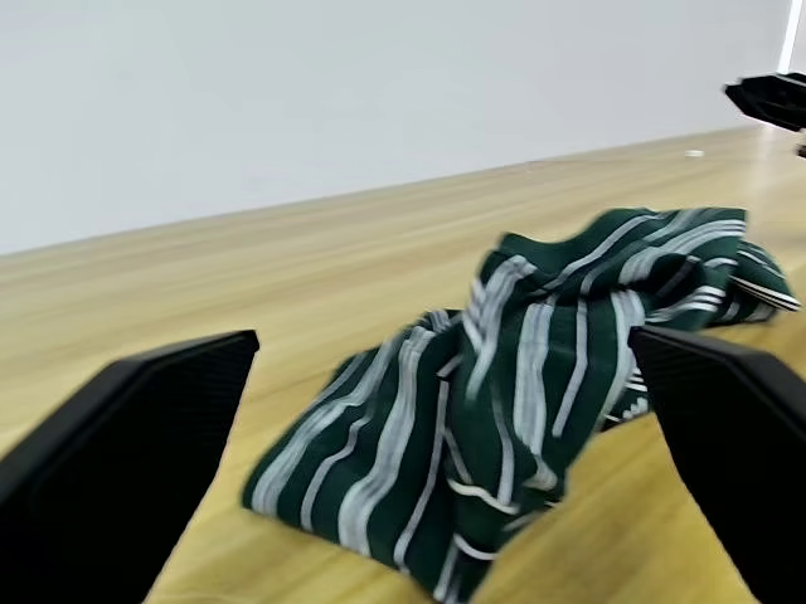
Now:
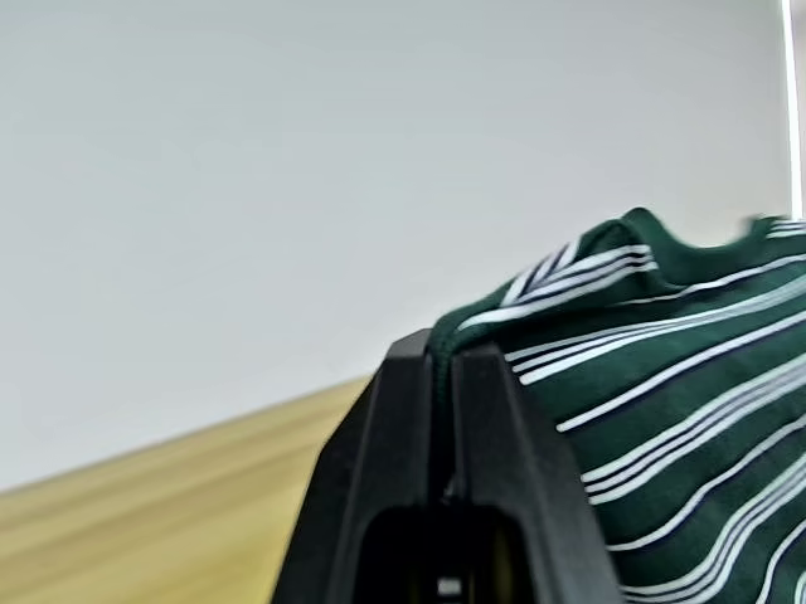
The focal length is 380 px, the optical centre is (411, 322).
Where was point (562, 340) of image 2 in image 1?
moved
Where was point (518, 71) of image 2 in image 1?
out of view
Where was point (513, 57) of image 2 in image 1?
out of view
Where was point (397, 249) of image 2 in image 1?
out of view
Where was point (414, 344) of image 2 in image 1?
moved
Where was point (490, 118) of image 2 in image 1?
out of view
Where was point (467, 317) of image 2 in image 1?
moved
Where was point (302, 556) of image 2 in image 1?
on the gripper
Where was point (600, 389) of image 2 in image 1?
moved
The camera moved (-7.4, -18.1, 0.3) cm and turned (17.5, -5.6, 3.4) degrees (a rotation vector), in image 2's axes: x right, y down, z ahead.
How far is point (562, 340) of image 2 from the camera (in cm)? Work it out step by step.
Match in image 1: it moved, so can't triangulate
Depth by eye ≈ 9.6 cm
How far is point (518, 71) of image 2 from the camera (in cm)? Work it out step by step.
Match in image 1: out of view, so can't triangulate
Depth by eye ≈ 60.9 cm
